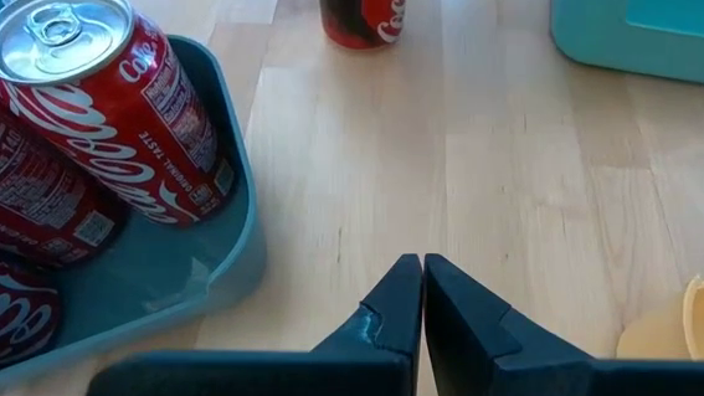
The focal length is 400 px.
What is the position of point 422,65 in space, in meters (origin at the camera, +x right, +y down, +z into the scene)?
(0.055, -0.103, 0.311)

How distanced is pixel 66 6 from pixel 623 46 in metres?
0.325

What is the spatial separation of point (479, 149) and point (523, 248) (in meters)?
0.075

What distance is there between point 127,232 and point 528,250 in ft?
0.808

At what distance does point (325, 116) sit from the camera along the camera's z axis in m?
0.291

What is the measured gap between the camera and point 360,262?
24.2 cm

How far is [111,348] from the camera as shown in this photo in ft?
0.714

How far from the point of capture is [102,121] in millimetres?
160

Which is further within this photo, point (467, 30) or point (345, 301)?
point (467, 30)

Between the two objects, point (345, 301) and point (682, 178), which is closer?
point (345, 301)

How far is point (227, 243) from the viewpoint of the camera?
247 millimetres

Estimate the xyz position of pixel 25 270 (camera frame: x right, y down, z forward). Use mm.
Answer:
(-161, 35, 203)

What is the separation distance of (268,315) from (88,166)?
117 millimetres

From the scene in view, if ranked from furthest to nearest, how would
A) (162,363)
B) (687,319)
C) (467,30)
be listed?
1. (467,30)
2. (687,319)
3. (162,363)

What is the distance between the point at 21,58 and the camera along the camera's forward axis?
6.03 inches

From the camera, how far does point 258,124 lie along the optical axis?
29.0 centimetres

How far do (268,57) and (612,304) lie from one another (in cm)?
29.2

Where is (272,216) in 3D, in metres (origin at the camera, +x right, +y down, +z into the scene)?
(-0.050, 0.012, 0.258)

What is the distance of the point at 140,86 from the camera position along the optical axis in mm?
162

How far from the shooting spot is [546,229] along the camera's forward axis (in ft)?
0.811

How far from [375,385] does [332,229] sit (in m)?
0.219

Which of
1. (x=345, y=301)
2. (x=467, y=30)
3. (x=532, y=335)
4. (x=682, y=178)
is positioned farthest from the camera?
(x=467, y=30)
